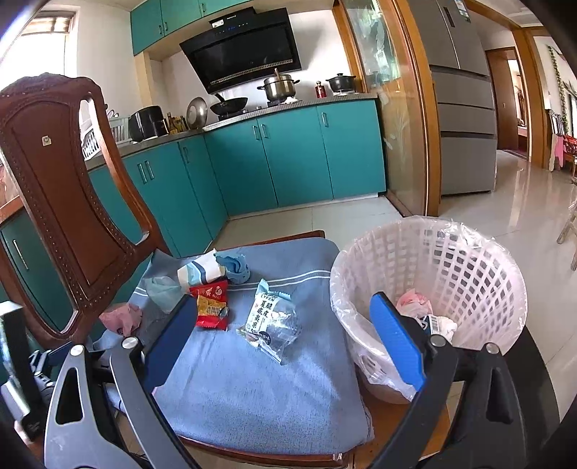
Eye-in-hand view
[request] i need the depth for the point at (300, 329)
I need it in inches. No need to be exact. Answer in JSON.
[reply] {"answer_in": 10}
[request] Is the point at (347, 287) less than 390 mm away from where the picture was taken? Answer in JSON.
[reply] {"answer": true}
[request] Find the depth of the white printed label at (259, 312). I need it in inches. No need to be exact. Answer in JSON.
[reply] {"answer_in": 10}
